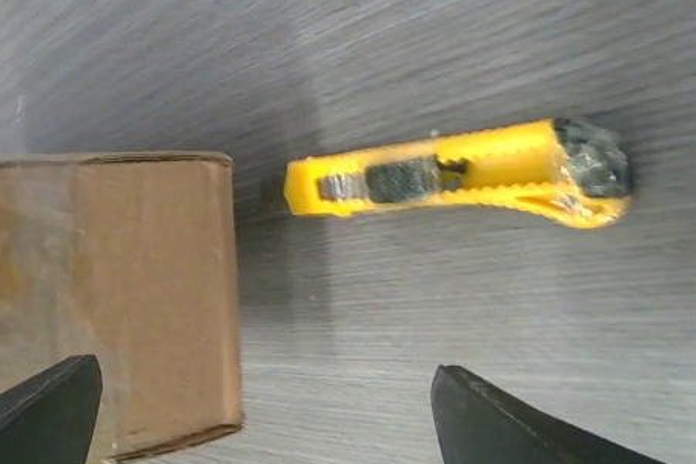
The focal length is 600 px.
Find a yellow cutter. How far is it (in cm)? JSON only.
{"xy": [556, 169], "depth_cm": 17.6}
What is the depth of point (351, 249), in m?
0.252
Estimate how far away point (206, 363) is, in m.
0.229
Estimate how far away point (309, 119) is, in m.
0.248
